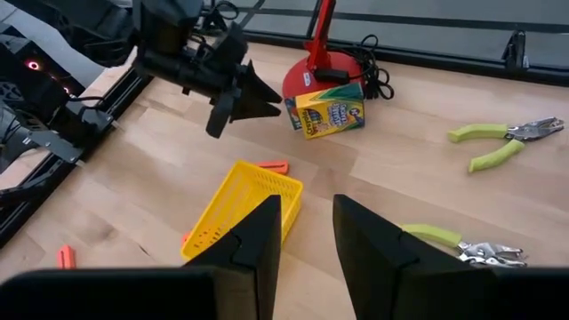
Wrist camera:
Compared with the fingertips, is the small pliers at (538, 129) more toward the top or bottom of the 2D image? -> The small pliers at (538, 129) is closer to the top edge than the fingertips.
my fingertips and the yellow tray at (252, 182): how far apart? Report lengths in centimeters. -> The distance separating the yellow tray at (252, 182) from the fingertips is 34 centimeters.
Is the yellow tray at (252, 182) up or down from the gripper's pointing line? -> To aim directly at the yellow tray at (252, 182), the end effector must shift, in its own frame, down.
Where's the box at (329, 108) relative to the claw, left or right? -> The box at (329, 108) is positioned to the gripper's right.
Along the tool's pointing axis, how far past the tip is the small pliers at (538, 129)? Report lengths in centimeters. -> Looking down the gripper's axis, the fingertips are behind the small pliers at (538, 129) by 27 centimeters.
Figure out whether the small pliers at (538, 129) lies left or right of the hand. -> For alignment with the small pliers at (538, 129), the direction of travel is right.
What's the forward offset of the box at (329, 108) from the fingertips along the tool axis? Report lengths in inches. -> The fingertips would draw level with the box at (329, 108) after a forward move of 13 inches.
